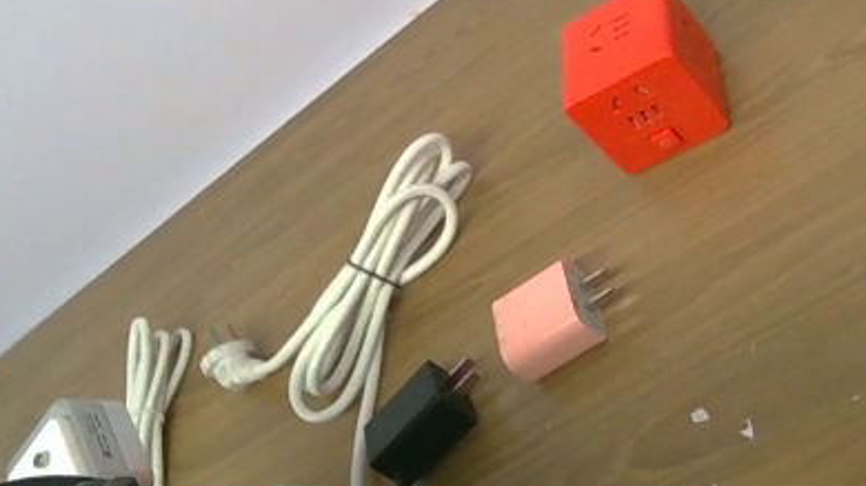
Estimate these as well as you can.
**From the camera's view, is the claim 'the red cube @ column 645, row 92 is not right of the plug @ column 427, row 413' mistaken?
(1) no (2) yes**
2

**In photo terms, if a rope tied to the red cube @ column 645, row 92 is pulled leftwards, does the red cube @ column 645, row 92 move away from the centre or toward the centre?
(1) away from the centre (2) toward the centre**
2

